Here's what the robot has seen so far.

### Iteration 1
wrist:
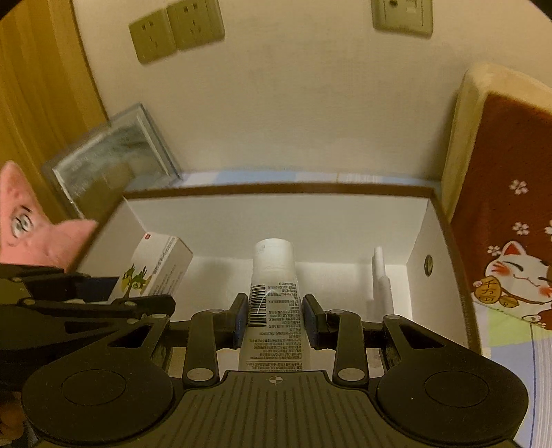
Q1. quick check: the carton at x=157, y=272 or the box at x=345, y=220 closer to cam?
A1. the carton


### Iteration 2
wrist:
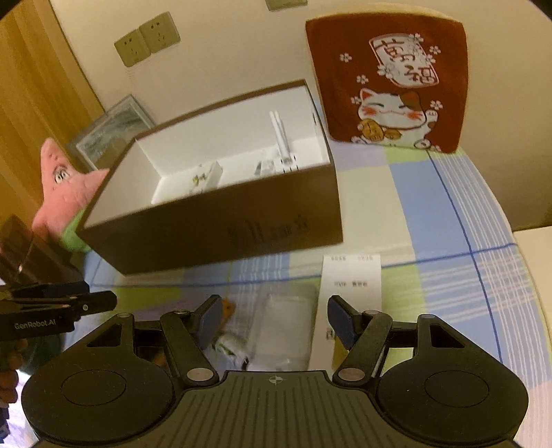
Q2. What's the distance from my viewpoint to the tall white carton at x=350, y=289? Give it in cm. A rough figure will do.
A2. roughly 22 cm

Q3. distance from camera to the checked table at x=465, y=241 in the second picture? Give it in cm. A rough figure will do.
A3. roughly 25 cm


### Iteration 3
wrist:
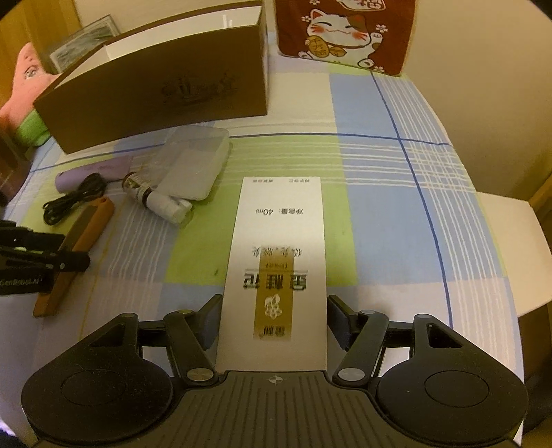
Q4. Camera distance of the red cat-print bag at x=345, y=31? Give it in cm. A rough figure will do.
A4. roughly 30 cm

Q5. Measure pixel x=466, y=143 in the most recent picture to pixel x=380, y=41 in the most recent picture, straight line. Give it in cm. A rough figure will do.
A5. roughly 69 cm


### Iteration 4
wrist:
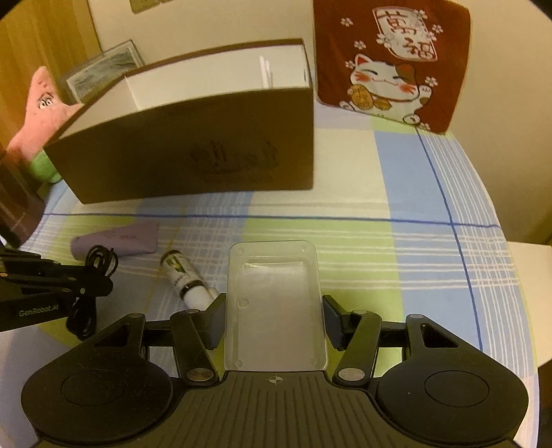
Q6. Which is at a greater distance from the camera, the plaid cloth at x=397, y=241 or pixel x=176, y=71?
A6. pixel x=176, y=71

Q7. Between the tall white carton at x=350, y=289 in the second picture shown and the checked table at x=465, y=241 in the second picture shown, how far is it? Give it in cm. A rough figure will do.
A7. roughly 16 cm

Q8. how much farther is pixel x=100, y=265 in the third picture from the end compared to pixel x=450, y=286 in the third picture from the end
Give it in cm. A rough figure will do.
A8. roughly 17 cm

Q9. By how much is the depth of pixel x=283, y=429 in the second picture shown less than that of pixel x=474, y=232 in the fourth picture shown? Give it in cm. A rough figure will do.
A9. 18 cm

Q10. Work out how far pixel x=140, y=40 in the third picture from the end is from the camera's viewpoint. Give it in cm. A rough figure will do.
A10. roughly 41 cm

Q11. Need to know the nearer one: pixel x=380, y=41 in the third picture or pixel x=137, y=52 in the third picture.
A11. pixel x=137, y=52 in the third picture

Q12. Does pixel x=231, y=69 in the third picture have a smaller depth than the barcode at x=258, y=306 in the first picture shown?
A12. no

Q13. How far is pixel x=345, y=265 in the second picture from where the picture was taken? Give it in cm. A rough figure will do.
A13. roughly 24 cm

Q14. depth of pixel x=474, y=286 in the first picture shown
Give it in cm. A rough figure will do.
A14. roughly 21 cm

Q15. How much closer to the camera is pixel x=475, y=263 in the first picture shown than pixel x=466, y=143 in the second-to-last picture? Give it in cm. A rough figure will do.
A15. 52 cm

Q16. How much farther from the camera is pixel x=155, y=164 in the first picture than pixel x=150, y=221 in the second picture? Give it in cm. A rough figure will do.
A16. 17 cm

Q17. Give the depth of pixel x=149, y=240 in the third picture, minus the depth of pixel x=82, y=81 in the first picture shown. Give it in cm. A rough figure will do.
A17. -11 cm

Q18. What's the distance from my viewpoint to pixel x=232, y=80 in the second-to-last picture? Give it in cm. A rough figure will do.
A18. roughly 24 cm

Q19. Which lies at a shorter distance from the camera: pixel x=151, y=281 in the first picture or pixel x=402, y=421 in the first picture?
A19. pixel x=402, y=421 in the first picture

